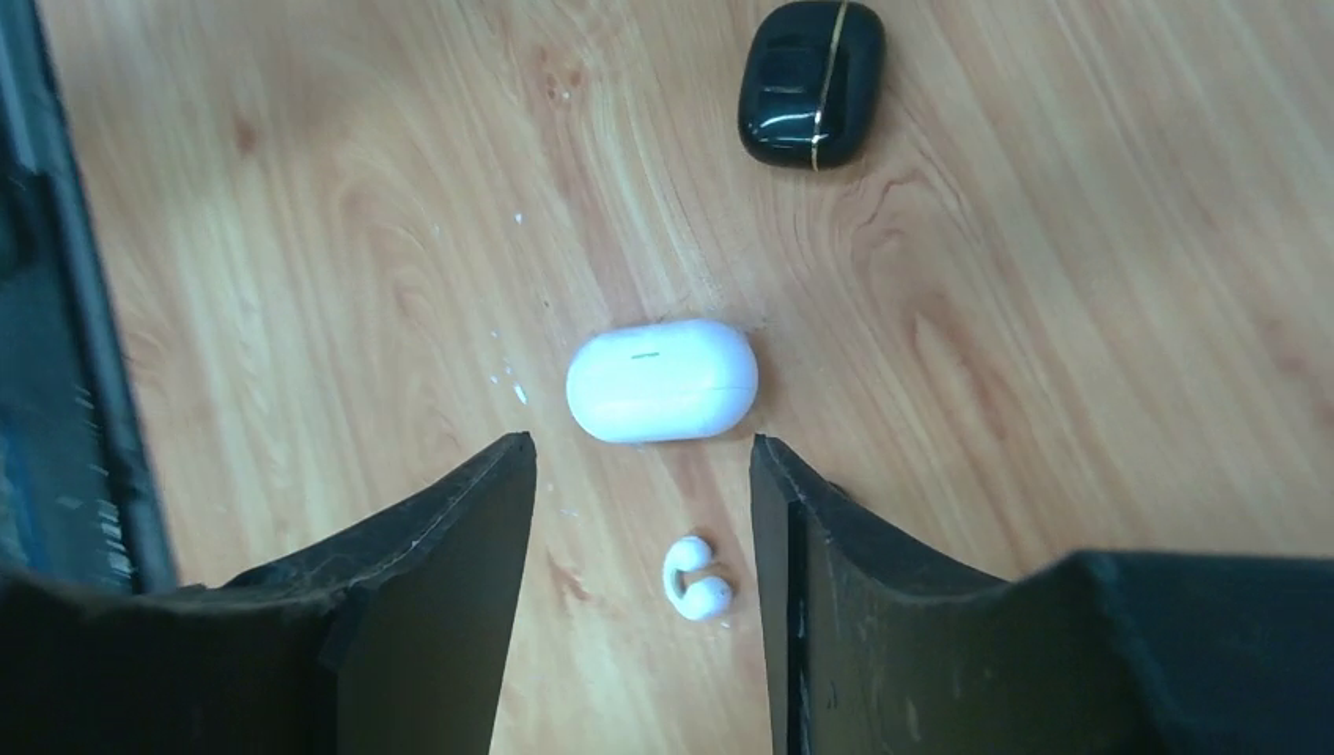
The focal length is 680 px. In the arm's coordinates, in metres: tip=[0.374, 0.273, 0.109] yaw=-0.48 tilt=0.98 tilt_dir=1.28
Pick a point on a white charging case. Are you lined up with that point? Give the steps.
White charging case: pixel (664, 378)
Where the gripper would land if it went straight down: (720, 443)
Offset right in the picture ≈ -0.012 m
Offset up in the picture ≈ 0.022 m
Picture right, in the arm's axes = (cos(yaw), sin(yaw)) = (cos(-0.48), sin(-0.48)) = (0.887, -0.462)
Picture up, in the arm's axes = (-sin(yaw), cos(yaw)) = (0.462, 0.887)
Move = offset right × picture right + offset up × picture up = -0.012 × (0.887, -0.462) + 0.022 × (0.462, 0.887) = (0.000, 0.025) m
Goal = tip + move = (0.374, 0.273) + (0.000, 0.025) = (0.374, 0.298) m
Length of the move = √(0.000² + 0.025²) = 0.025 m
Lined up (within 0.02 m)? 0.025 ≥ 0.02, so no
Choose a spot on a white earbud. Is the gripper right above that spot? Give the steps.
White earbud: pixel (702, 601)
Where the gripper would land if it went straight down: (720, 443)
Offset right in the picture ≈ -0.005 m
Offset up in the picture ≈ -0.052 m
Picture right, in the arm's axes = (cos(yaw), sin(yaw)) = (cos(-0.48), sin(-0.48)) = (0.887, -0.462)
Picture up, in the arm's axes = (-sin(yaw), cos(yaw)) = (0.462, 0.887)
Move = offset right × picture right + offset up × picture up = -0.005 × (0.887, -0.462) + (-0.052) × (0.462, 0.887) = (-0.028, -0.044) m
Goal = tip + move = (0.374, 0.273) + (-0.028, -0.044) = (0.346, 0.229) m
Length of the move = √((-0.028)² + (-0.044)²) = 0.052 m
Lined up (within 0.02 m)? 0.052 ≥ 0.02, so no
